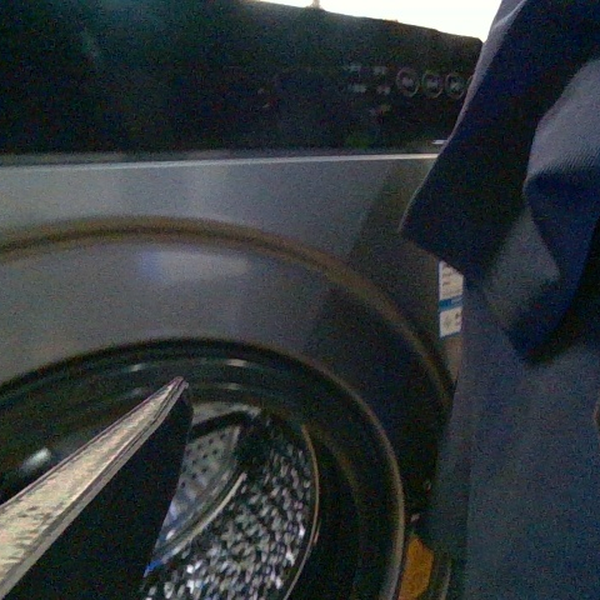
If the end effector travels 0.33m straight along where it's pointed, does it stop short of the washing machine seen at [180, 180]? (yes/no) no
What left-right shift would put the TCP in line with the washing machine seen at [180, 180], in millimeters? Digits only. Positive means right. -91
